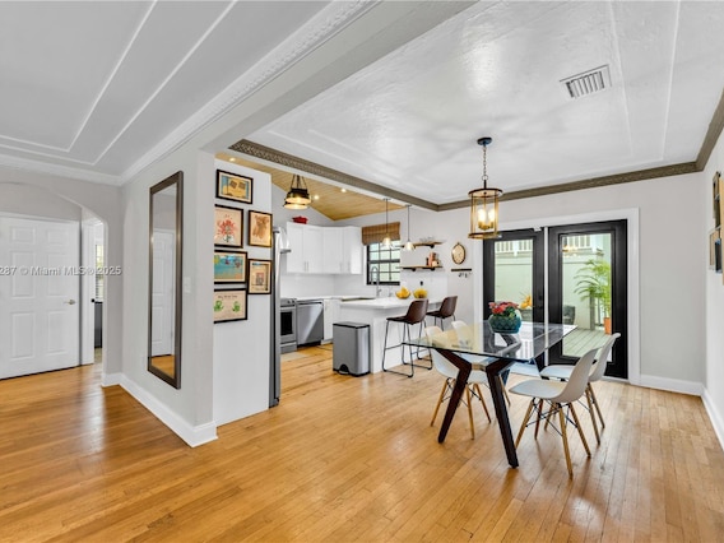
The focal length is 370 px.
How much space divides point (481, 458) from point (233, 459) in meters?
1.73

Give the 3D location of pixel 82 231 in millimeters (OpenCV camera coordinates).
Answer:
(-3941, -567, 5222)

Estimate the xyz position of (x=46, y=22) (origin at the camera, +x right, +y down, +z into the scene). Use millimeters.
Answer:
(-1534, -1213, 1804)

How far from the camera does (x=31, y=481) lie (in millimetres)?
2349

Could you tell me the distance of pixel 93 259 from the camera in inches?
210

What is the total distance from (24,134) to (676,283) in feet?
21.2

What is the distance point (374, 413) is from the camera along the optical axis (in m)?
3.42

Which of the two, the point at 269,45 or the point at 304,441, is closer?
the point at 269,45

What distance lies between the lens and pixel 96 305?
636cm

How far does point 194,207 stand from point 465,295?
4.23m

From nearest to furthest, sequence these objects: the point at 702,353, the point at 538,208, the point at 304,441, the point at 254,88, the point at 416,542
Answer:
the point at 416,542, the point at 254,88, the point at 304,441, the point at 702,353, the point at 538,208

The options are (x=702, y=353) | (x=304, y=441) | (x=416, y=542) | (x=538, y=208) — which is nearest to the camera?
(x=416, y=542)

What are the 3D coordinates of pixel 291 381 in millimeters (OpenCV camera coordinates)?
(-855, 1333, 4459)

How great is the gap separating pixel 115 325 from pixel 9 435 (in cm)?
149

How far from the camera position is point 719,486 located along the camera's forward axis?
7.25 feet

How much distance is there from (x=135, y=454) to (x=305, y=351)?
3674 millimetres

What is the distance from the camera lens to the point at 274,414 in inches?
134

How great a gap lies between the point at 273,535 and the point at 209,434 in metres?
1.28

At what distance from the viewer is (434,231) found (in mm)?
6253

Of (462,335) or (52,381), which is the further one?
(52,381)

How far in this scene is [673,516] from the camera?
195 centimetres

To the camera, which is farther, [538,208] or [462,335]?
[538,208]

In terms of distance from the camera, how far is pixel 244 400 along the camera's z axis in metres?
3.33
